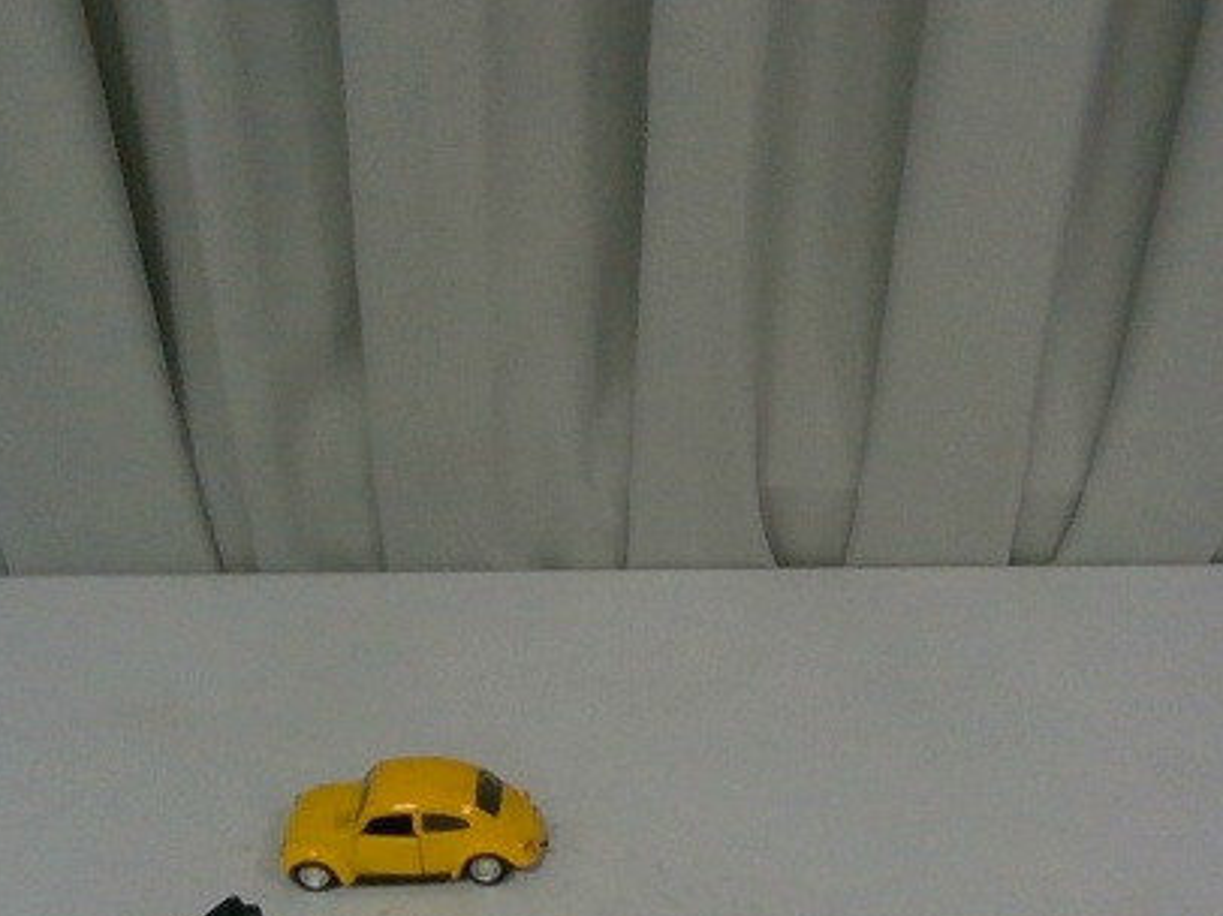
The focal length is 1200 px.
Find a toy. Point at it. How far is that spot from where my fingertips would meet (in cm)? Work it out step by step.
Where the fingertips would meet: pixel (697, 907), depth ~ 10.0 cm
Toy: pixel (417, 818), depth ~ 43.0 cm
Ahead = object depth - fingertip depth = 43.0 - 10.0 = 33.0 cm
Right of the fingertips ~ -7.5 cm
Down from the fingertips ~ 4.2 cm
Distance = sqrt(ahead**2 + right**2 + down**2) = sqrt(33.0**2 + (-7.5)**2 + 4.2**2) = 34.1 cm
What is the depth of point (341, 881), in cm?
44.5
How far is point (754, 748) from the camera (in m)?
0.549
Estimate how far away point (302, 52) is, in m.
0.500
